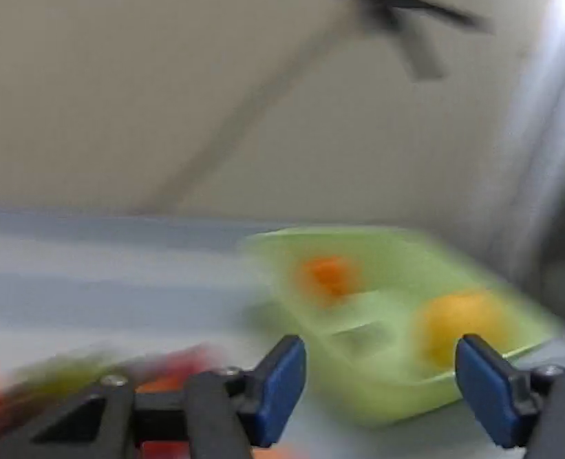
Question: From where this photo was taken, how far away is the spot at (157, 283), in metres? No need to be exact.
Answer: It's 0.38 m away.

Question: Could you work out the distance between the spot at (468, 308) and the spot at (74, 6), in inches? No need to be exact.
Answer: Estimated: 15 in.

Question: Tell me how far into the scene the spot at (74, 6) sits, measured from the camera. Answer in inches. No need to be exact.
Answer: 15 in, roughly.

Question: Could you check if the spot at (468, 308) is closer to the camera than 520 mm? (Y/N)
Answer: Y

